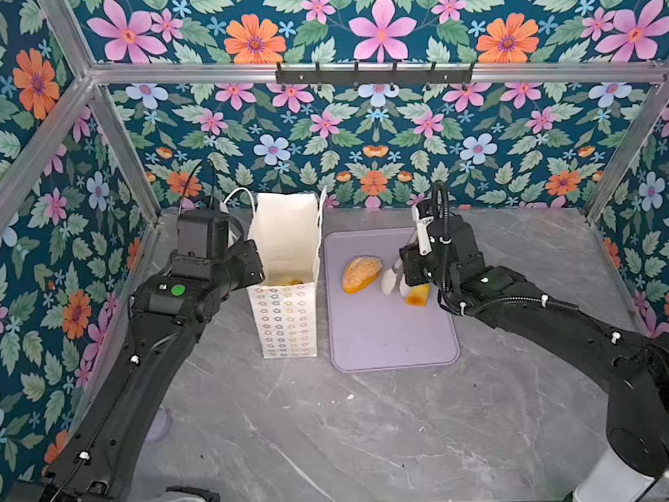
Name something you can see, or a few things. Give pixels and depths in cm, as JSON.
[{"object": "oval brown bread roll", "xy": [359, 272], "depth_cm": 104.1}, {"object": "black hook rail", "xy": [317, 76], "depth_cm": 93.7}, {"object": "purple flat lid", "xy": [161, 425], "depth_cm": 86.0}]
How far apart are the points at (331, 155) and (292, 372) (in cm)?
52.5
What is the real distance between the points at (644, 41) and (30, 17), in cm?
115.5
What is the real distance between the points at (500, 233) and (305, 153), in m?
0.538
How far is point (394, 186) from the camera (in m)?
1.213
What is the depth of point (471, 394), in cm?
92.1
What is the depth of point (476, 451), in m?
0.853
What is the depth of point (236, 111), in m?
1.037
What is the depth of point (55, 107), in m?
0.867
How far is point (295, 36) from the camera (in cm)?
90.4
